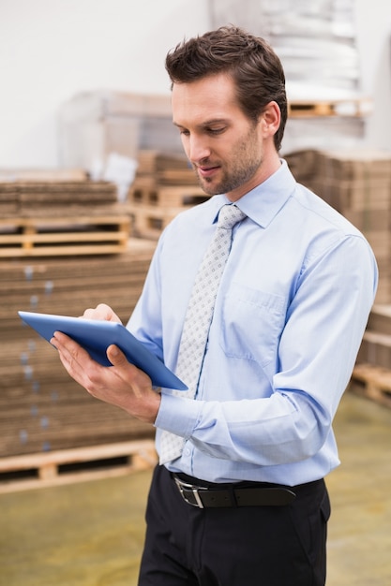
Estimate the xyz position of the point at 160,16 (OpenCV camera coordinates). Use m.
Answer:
(-0.41, -3.24, 8.93)

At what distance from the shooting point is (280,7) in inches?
310

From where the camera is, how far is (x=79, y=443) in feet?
16.2

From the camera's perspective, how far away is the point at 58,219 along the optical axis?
4.78 meters

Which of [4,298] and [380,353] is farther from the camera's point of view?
[380,353]

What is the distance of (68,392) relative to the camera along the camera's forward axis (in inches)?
192

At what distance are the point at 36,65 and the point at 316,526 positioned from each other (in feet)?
23.7

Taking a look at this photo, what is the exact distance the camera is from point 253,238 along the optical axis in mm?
2080

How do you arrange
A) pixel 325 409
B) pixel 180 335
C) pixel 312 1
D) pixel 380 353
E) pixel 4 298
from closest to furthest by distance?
pixel 325 409, pixel 180 335, pixel 4 298, pixel 380 353, pixel 312 1

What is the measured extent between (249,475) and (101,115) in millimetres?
5661

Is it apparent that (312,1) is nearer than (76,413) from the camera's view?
No

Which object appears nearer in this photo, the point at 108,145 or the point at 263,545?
the point at 263,545

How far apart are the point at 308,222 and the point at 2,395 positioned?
325 cm

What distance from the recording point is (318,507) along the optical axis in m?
2.13

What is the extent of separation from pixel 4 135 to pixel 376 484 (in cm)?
551

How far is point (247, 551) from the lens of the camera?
2.05 metres

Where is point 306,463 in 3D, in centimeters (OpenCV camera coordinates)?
(30, 46, 206)

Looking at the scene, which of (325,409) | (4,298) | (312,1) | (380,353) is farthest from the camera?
(312,1)

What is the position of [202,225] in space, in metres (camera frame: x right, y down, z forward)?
(0.02, -0.20, 2.30)

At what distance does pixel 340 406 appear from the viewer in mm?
6379

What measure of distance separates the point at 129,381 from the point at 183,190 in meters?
4.57

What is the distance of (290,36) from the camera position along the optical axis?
25.8 ft

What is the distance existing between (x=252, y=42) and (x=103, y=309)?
80 centimetres
